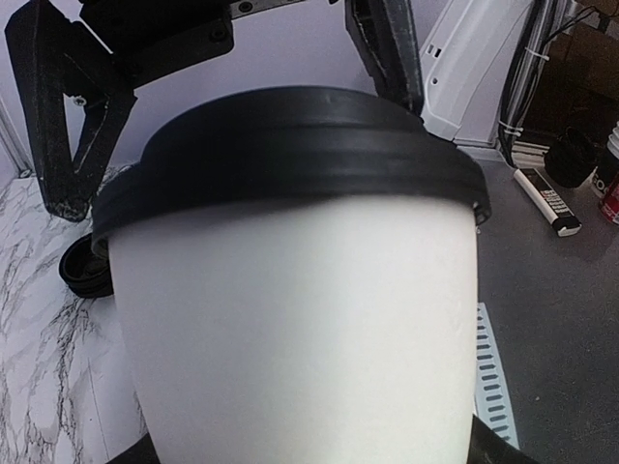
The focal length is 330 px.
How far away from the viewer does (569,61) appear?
1709 mm

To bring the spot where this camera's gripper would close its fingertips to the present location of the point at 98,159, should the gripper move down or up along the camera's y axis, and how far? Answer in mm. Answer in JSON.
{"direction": "up", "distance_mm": 80}

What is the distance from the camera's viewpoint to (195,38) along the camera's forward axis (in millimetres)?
110

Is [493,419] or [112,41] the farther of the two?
[493,419]

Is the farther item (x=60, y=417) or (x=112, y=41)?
(x=60, y=417)

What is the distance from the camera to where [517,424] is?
232mm

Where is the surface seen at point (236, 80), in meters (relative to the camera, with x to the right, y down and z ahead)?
(-0.124, -0.248, 0.462)

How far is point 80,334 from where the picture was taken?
282 millimetres

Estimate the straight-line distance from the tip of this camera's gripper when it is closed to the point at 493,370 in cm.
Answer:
26.2

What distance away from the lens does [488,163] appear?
19.62 inches

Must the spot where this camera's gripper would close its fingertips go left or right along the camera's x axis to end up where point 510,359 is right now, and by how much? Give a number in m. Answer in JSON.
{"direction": "right", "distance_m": 0.198}

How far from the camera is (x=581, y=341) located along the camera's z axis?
28.2 centimetres

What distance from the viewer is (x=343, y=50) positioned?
43.2 centimetres

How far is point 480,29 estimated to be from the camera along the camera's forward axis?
209 millimetres

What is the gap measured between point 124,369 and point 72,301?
12.4 cm

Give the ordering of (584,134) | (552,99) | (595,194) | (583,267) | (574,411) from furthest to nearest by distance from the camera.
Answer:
(552,99), (595,194), (584,134), (583,267), (574,411)

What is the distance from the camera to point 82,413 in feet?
0.748

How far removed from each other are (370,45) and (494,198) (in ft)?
1.403

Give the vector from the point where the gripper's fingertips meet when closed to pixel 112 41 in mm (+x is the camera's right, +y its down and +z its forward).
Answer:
(-86, -135, 8)

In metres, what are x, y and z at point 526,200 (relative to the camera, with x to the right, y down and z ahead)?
(0.333, -0.060, 0.440)

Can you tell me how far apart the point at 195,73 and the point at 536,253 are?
0.563m

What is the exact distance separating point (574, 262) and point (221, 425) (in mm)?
496

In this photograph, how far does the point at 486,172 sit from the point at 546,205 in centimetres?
11.7

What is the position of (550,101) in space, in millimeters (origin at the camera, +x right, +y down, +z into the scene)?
(1869, -1093, 1973)

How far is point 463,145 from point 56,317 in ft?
2.186

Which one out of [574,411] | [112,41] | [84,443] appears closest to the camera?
[112,41]

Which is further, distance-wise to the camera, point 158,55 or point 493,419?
point 493,419
